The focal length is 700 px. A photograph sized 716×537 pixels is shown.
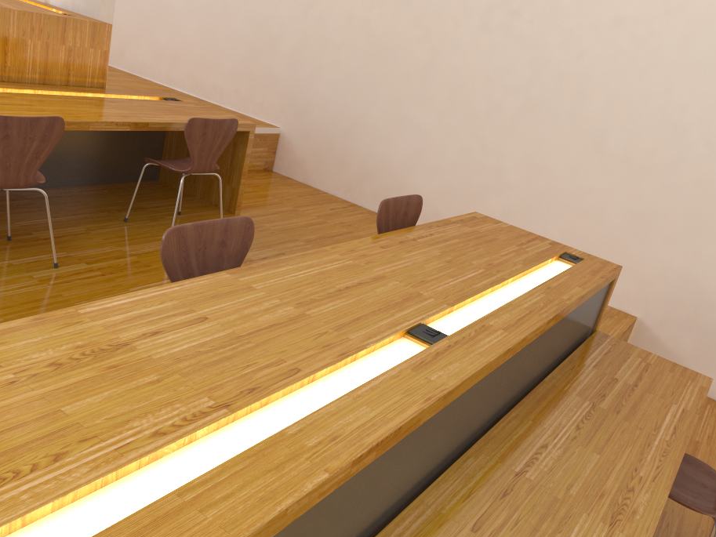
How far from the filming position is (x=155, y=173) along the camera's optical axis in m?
4.83

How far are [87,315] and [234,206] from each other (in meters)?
3.02

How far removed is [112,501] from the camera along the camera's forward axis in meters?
1.08

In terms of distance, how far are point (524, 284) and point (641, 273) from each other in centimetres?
220

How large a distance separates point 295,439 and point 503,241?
1.99 meters

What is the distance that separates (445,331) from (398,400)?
53cm

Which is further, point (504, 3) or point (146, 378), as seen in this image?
point (504, 3)

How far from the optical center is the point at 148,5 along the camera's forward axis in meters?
6.44

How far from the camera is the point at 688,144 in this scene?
13.8 ft

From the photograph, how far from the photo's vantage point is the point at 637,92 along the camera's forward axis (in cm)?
432

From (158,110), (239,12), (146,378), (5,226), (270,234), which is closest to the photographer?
(146,378)

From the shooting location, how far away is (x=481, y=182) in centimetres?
496

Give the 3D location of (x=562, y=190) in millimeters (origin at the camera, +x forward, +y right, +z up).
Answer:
(4664, 1374, 526)

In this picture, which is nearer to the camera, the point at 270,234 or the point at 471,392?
the point at 471,392

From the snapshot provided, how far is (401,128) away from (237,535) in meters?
4.47

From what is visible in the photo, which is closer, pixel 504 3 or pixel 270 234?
pixel 270 234

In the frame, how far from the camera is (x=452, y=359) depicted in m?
1.80

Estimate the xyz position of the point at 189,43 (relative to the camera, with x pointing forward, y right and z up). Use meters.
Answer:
(6.24, -1.51, 2.01)

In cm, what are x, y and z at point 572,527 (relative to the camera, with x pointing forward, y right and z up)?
(177, 55, -66)

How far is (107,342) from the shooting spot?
4.85 ft

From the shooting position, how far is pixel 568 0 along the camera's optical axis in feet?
14.6

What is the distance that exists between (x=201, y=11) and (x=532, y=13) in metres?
2.99

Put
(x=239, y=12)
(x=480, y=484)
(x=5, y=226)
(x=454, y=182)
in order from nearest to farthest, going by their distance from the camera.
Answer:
(x=480, y=484) → (x=5, y=226) → (x=454, y=182) → (x=239, y=12)
